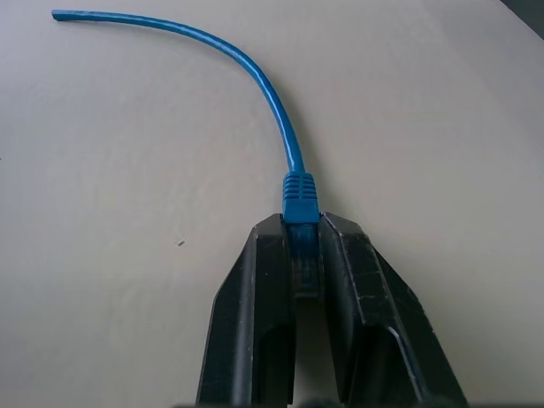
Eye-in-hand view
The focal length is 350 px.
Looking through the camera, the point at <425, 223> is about 105 mm away.
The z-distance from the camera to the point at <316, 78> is 148 mm.
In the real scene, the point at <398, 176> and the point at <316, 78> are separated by 59 mm, point to point.
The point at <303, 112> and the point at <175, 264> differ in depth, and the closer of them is the point at <175, 264>.
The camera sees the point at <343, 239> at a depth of 75 mm.
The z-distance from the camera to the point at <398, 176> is 116 mm.
